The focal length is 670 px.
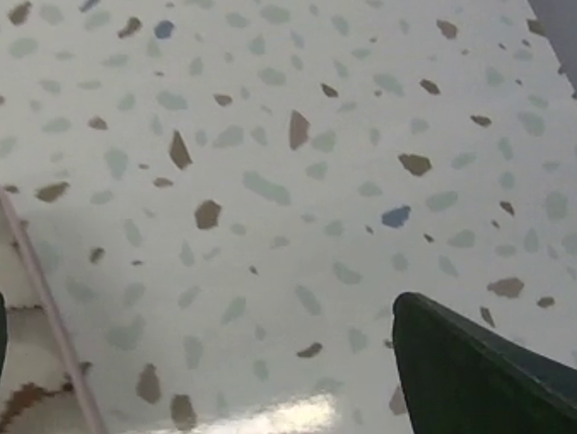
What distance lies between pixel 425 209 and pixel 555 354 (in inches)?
4.16

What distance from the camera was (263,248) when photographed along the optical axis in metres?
0.383

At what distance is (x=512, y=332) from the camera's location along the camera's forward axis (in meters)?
0.386

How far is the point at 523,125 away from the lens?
0.445m

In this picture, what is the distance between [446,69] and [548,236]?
12.5 centimetres

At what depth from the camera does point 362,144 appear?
1.381ft

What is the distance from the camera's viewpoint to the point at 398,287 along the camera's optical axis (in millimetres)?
386

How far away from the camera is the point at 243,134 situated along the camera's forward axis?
411mm

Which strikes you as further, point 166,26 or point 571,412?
point 166,26

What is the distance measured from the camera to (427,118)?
43.6 cm

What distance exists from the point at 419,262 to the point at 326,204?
6.2 centimetres

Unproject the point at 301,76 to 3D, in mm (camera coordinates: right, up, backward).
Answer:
(7, 90, -435)

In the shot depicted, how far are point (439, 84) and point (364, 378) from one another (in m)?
0.199

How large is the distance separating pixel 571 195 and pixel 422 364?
328mm

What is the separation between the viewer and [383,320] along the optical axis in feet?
1.235

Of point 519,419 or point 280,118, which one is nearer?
point 519,419

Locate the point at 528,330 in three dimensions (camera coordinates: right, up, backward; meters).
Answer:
(0.131, -0.063, -0.388)

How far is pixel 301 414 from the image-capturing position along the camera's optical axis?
0.349 metres

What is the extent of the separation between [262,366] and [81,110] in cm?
18.9

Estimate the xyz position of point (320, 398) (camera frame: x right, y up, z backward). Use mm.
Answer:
(16, -95, -354)

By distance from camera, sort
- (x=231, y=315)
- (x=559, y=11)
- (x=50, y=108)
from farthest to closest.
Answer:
(x=559, y=11), (x=50, y=108), (x=231, y=315)

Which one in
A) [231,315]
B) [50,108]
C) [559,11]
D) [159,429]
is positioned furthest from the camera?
[559,11]

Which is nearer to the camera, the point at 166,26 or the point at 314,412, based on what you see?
the point at 314,412
